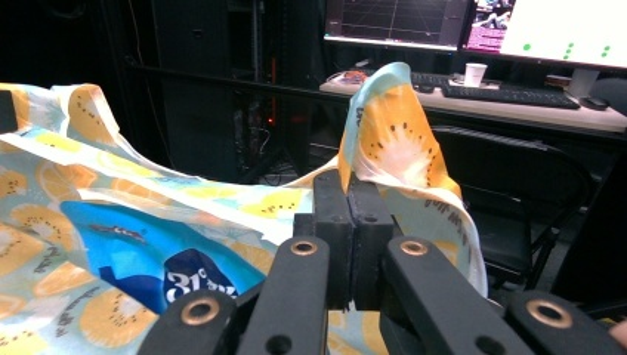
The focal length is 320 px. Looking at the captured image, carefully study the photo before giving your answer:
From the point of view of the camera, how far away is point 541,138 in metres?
0.900

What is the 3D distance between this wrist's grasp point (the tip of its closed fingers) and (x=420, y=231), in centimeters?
3.5

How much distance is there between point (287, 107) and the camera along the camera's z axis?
1985mm

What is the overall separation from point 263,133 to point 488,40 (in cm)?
131.8

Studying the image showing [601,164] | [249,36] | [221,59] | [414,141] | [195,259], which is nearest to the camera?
[414,141]

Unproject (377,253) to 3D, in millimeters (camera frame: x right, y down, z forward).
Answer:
(16, 19, 79)

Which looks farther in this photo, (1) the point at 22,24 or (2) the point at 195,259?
(1) the point at 22,24

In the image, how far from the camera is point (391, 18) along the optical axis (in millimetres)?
1420

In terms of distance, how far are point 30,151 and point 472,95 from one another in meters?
1.233

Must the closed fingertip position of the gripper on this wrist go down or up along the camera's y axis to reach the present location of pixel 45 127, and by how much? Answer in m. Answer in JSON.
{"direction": "up", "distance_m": 0.039}

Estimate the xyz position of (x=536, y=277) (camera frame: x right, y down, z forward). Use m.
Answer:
(0.620, 0.274, 0.881)

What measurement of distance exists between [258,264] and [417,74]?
4.822 ft

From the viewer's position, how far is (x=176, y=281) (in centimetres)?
18.8

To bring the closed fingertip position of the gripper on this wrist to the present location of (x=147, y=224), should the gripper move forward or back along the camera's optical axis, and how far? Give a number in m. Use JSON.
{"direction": "forward", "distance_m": 0.064}

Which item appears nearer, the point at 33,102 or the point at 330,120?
the point at 33,102

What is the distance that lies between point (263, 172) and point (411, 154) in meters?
1.958

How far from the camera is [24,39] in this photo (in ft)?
3.662

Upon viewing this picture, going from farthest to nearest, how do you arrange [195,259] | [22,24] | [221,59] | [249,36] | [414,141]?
[249,36]
[221,59]
[22,24]
[195,259]
[414,141]

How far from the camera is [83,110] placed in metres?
0.199

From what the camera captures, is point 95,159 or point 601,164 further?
point 601,164

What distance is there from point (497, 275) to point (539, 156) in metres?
0.378

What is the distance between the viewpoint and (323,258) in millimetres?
69

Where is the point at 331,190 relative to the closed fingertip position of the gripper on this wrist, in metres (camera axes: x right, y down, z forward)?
(-0.003, -0.005, -0.013)

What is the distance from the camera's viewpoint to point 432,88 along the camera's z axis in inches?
47.48

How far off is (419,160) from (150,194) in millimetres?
140

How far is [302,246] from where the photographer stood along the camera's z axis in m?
0.074

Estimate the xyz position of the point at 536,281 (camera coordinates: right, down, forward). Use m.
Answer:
(0.621, 0.286, 0.882)
